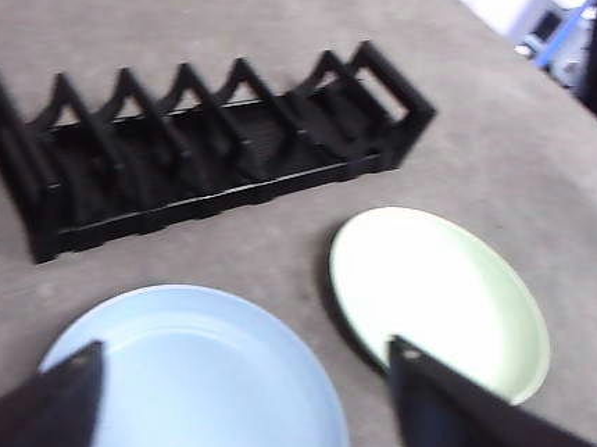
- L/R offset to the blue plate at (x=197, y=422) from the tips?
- Left: 0.031m
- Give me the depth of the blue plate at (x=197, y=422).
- About 0.407m
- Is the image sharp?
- No, the image is somewhat soft and blurry.
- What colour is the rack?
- Black
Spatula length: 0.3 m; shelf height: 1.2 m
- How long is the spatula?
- 0.3 m
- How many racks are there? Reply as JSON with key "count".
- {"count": 1}
